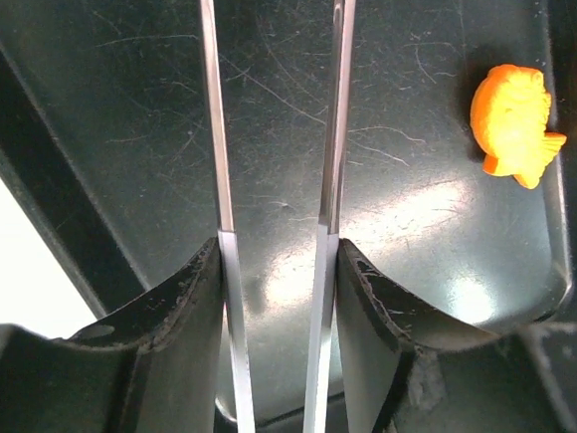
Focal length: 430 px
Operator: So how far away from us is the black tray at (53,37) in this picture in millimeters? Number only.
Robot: 163
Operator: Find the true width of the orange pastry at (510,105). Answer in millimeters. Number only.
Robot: 31
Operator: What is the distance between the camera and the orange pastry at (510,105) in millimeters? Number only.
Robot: 175
